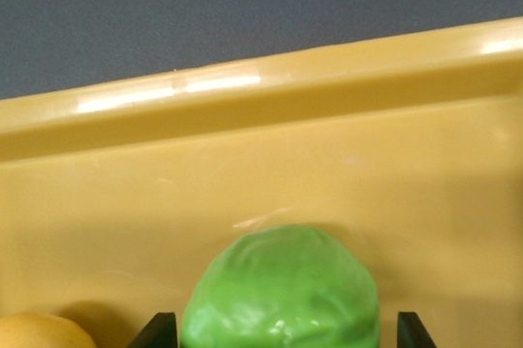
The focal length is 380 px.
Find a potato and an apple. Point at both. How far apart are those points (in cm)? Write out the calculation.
Potato: pixel (35, 347), depth ≈ 15.9 cm
Apple: pixel (280, 323), depth ≈ 11.4 cm
Offset across the image ≈ 11.1 cm
Depth offset = 15.9 − 11.4 = 4.5 cm
Distance = √(offset across the image² + depth offset²) = √(11.1² + 4.5²) = 12.0 cm
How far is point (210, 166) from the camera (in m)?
0.181
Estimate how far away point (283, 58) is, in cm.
14.6
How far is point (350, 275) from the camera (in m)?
0.128
